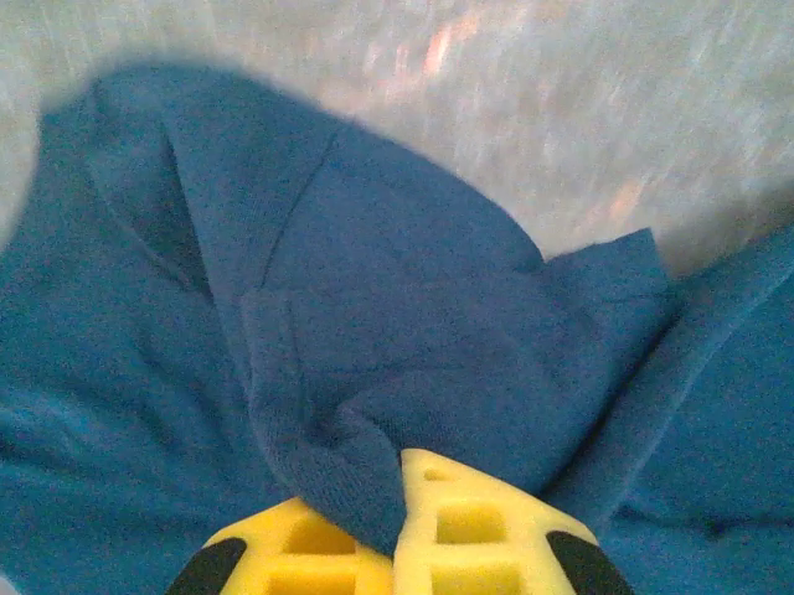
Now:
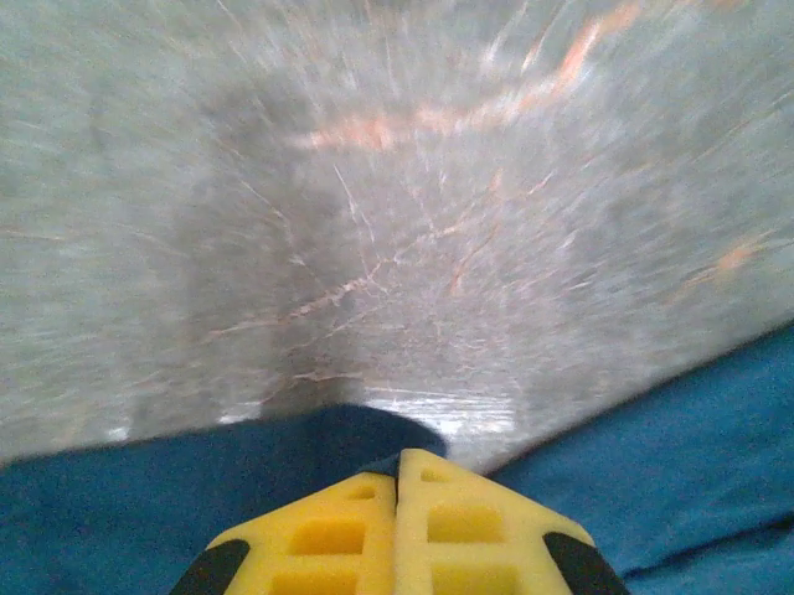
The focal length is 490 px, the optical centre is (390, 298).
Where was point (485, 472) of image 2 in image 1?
[411, 400]
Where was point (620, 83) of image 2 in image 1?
[477, 71]
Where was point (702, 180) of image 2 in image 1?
[572, 136]
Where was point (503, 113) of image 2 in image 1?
[386, 97]
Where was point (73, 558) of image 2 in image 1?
[72, 420]
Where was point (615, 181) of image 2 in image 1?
[489, 139]
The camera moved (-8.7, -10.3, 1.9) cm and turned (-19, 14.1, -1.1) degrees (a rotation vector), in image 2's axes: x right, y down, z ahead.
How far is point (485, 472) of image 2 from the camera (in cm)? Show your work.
In image 1: (411, 400)
Lens distortion: small
With the camera's turn undone = (411, 400) rotated by (19, -14.1, 1.1) degrees = (288, 235)
Disparity in y = 235 - 472 = -237 px
Pixels from centre = 235 - 298 = -63 px
Depth = (focal length · move down - pixels from centre · move ahead) / disparity = (490 · (-10.3) - (-63) · 1.9) / (-237) = (-5047 - (-119.7)) / (-237) = -4927.3 / (-237) = 20.8 cm
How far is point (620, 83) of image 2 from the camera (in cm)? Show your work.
In image 1: (477, 71)
Lens distortion: small
With the camera's turn undone = (477, 71) rotated by (19, -14.1, 1.1) degrees = (368, -165)
Disparity in x = 368 - 620 = -252 px
Pixels from centre = 368 - 390 = -22 px
Depth = (focal length · move right - pixels from centre · move ahead) / disparity = (490 · (-8.7) - (-22) · 1.9) / (-252) = (-4263 - (-41.8)) / (-252) = -4221.2 / (-252) = 16.8 cm
